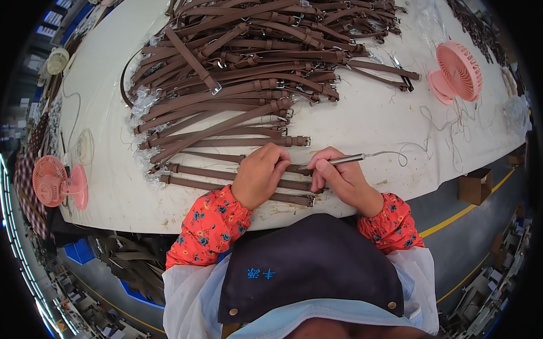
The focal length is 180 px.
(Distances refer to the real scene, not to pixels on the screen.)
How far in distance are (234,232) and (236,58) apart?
1.024 ft

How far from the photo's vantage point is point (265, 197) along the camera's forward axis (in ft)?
0.963

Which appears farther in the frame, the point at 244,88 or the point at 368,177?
the point at 368,177

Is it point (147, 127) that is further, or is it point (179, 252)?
point (147, 127)

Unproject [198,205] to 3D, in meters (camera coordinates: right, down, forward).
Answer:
(-0.131, 0.064, 0.295)

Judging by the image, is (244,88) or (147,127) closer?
(244,88)

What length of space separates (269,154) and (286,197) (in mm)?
96

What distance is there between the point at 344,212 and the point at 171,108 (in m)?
0.413

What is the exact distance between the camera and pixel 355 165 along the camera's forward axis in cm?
24.4

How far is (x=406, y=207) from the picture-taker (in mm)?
262

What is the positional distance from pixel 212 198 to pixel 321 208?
204mm

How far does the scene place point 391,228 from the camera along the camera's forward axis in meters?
0.251

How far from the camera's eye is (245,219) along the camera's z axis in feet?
0.949

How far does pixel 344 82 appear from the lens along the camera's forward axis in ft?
1.036

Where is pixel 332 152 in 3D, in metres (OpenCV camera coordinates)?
(0.090, -0.025, 0.249)

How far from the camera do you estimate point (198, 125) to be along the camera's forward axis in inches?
13.63

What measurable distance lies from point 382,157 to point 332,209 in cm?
15.4

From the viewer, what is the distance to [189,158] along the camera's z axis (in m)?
0.356

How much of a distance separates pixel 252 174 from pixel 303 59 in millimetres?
235

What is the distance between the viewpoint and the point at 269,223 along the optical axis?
34.1 cm

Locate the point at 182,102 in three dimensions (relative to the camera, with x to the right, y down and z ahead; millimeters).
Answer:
(-178, -135, 305)
